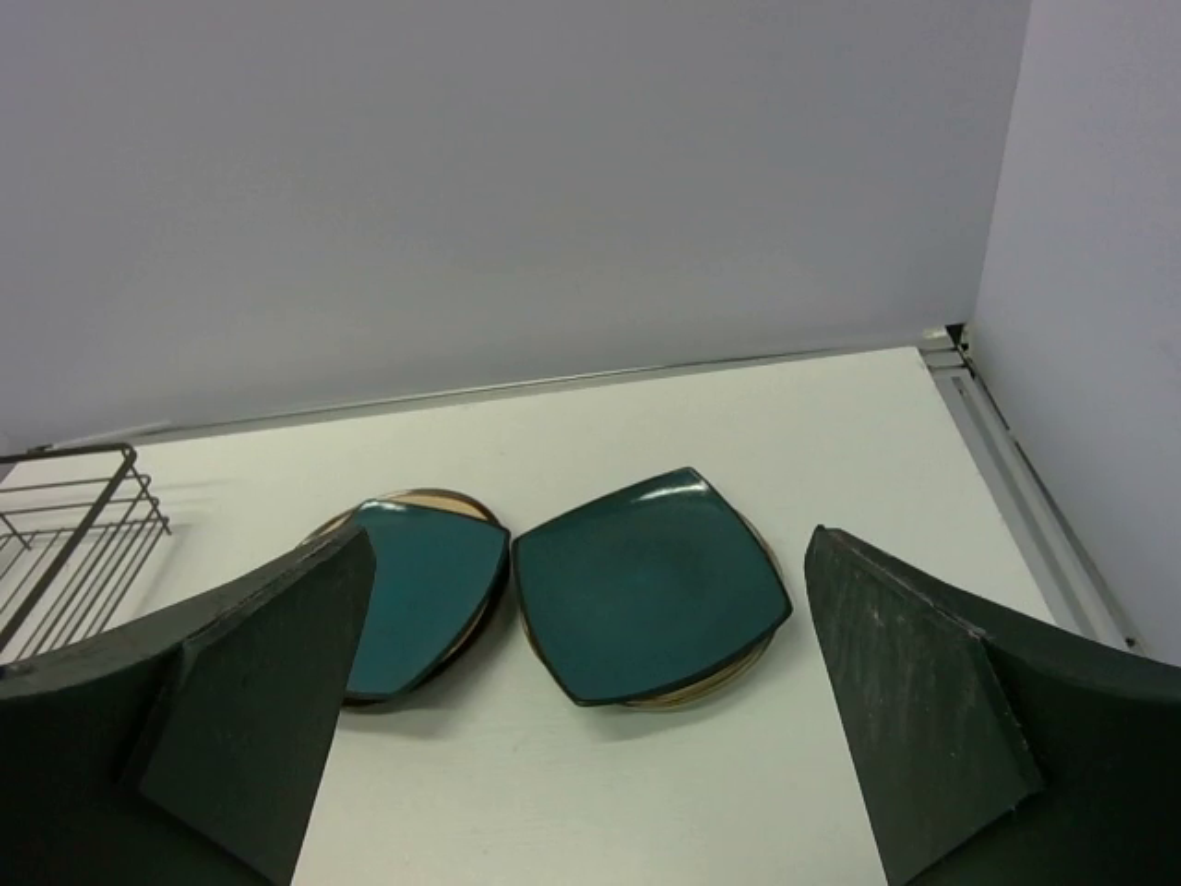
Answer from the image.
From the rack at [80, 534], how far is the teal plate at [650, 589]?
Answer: ~61.0 cm
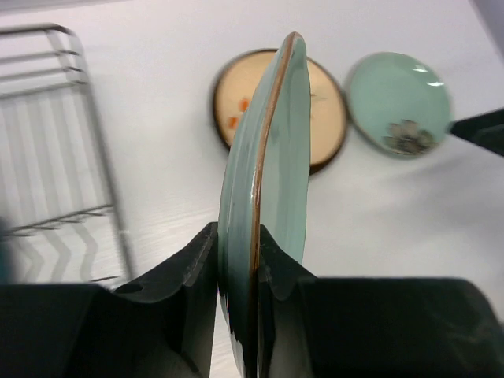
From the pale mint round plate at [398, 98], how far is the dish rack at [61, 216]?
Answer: ~58.0 cm
